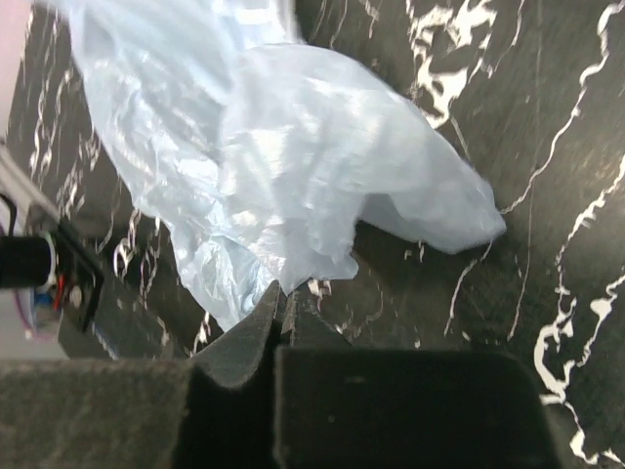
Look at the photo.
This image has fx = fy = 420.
camera to the point at <388, 249> distance pls
Measure in cm.
Answer:
roughly 23.1 cm
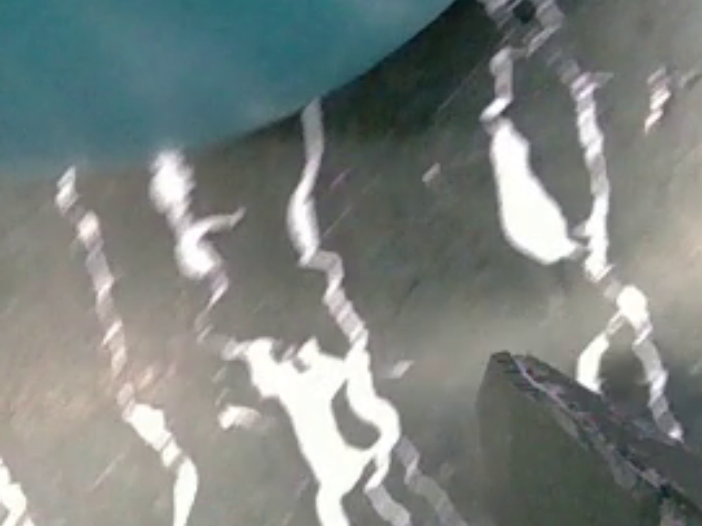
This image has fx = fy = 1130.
camera to the point at <578, 421> distance pls
Measure in cm.
Answer:
roughly 12.0 cm
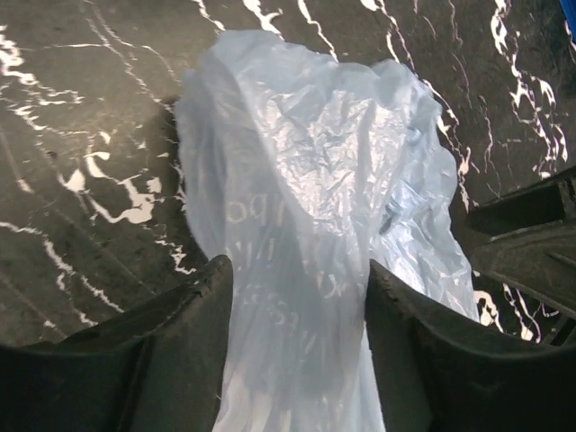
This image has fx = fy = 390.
camera to the point at <218, 112> distance pls
Measure in cm.
Answer:
roughly 14.2 cm
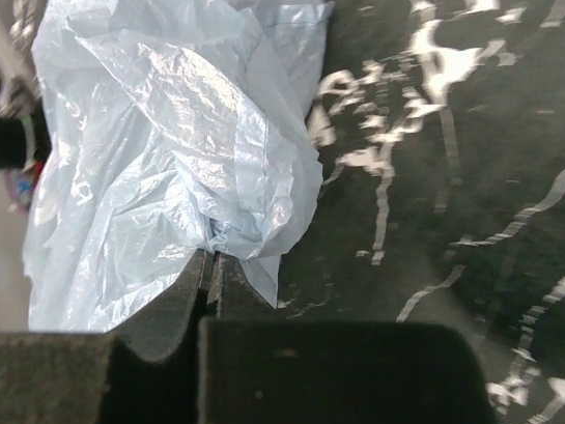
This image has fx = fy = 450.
camera to the point at <338, 237> distance pls
Measure in cm.
Answer:
roughly 22.2 cm
